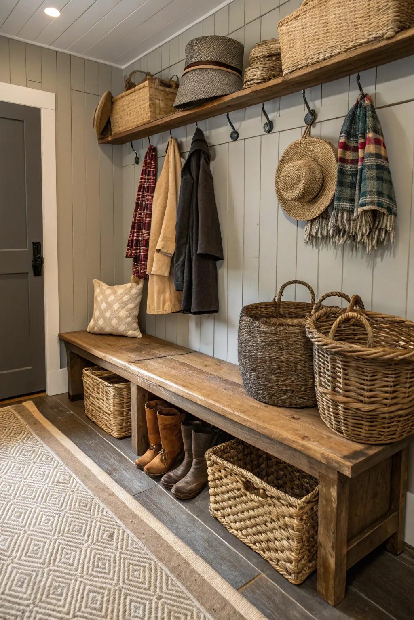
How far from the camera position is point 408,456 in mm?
1688

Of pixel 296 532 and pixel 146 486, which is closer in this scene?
pixel 296 532

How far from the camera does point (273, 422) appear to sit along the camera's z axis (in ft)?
5.21

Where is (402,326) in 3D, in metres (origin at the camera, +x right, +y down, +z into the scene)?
(0.67, 0.06, 1.58)

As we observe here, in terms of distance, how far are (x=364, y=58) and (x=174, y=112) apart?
1.22 metres

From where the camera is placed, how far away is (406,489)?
5.62 ft

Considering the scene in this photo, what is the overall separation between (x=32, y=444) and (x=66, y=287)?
3.79 feet

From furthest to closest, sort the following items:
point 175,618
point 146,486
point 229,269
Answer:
point 229,269, point 146,486, point 175,618

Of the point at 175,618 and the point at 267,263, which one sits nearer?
the point at 175,618

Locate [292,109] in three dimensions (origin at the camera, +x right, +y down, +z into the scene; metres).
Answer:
(0.38, -0.91, 2.07)

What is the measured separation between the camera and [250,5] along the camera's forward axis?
224 centimetres

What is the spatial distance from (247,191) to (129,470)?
1.50m

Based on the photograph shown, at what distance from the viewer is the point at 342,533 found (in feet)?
4.61

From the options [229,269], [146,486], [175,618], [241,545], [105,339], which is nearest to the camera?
[175,618]

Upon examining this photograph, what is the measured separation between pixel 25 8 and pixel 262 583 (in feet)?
9.67

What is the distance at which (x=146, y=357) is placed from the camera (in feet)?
8.30

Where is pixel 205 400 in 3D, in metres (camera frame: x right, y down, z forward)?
(-0.01, 0.36, 1.84)

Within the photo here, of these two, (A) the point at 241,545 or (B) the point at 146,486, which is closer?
(A) the point at 241,545

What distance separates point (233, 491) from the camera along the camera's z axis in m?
1.72

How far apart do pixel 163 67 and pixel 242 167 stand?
3.52ft

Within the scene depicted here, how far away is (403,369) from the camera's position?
1.35 metres

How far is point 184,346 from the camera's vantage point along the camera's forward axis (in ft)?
9.39

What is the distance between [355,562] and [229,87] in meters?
2.00
